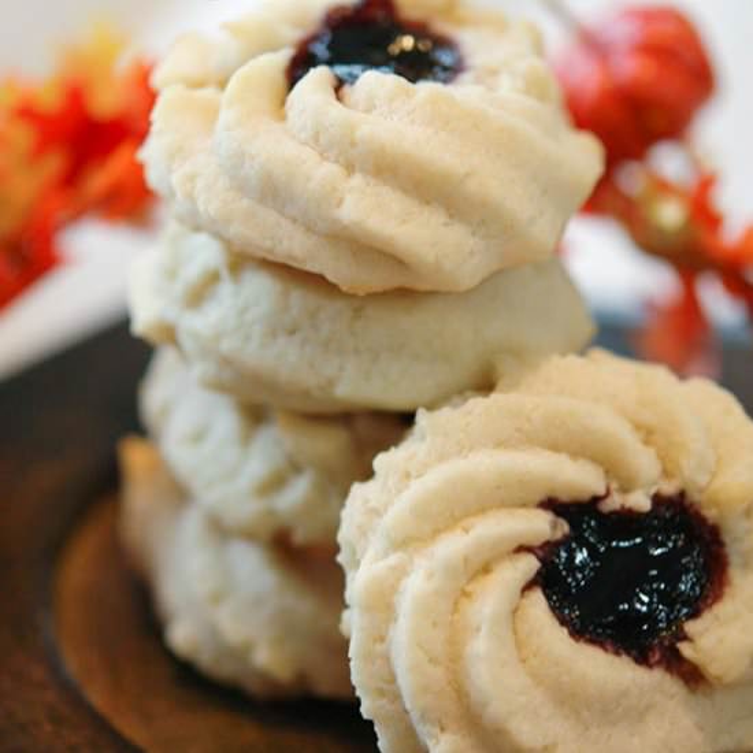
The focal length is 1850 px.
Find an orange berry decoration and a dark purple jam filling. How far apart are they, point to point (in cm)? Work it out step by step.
Orange berry decoration: at (635, 78), depth ≈ 29.8 cm
Dark purple jam filling: at (633, 577), depth ≈ 20.2 cm
Gap across the image ≈ 7.1 cm
Depth gap = 29.8 − 20.2 = 9.6 cm
Total distance = √(gap across the image² + depth gap²) = √(7.1² + 9.6²) = 11.9 cm
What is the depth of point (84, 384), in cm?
30.5
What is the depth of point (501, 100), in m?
0.22
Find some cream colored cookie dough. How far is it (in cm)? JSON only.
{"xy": [344, 329], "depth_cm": 21.7}
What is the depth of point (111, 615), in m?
0.26
